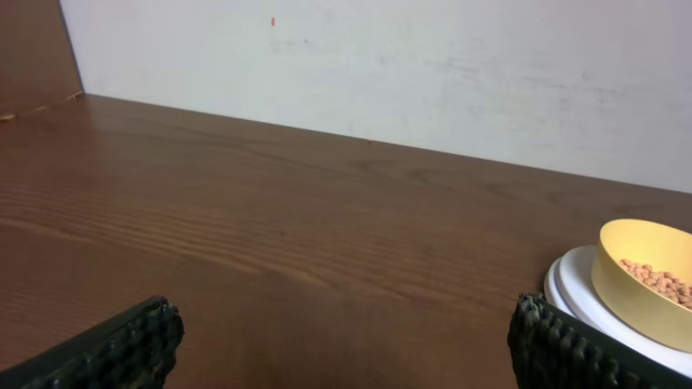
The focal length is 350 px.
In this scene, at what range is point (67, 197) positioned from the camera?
0.38 m

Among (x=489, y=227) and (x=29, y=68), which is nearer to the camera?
(x=489, y=227)

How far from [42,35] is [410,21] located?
22.29 inches

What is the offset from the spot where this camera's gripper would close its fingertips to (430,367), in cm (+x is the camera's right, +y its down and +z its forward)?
(6.2, 9.6, 16.8)

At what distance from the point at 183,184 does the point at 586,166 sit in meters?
0.64

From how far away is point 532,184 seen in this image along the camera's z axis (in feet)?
1.79

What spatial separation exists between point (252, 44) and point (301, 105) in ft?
0.39

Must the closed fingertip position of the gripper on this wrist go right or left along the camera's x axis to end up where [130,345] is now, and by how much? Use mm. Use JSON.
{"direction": "left", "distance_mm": 46}

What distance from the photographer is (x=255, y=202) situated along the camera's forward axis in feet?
1.36

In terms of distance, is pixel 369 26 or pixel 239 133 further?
pixel 239 133

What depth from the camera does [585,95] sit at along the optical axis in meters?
0.54

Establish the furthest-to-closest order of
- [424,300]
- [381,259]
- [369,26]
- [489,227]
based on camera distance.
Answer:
1. [369,26]
2. [489,227]
3. [381,259]
4. [424,300]

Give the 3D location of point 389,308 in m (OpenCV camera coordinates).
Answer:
(0.035, 0.098, 0.306)

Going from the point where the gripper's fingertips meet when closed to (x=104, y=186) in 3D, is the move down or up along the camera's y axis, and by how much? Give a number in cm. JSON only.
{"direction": "up", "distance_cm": 4.4}

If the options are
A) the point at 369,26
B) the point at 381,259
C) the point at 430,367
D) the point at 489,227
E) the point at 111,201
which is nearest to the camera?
the point at 430,367

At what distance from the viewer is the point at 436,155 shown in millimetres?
597

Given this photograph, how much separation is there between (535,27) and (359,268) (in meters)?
0.44

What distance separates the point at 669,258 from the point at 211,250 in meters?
0.43

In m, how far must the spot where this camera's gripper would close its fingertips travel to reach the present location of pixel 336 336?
0.20

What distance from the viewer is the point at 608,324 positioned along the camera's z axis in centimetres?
27.6

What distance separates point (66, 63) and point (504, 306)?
74.8cm

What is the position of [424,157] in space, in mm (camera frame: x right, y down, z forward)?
(124, -63, 582)

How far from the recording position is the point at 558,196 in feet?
1.73

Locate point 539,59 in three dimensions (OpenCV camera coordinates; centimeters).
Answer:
(28.5, -20.3, 52.3)

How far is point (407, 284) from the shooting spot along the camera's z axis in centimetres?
33.2

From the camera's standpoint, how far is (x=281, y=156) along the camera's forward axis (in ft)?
1.71

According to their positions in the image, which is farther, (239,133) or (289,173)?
(239,133)
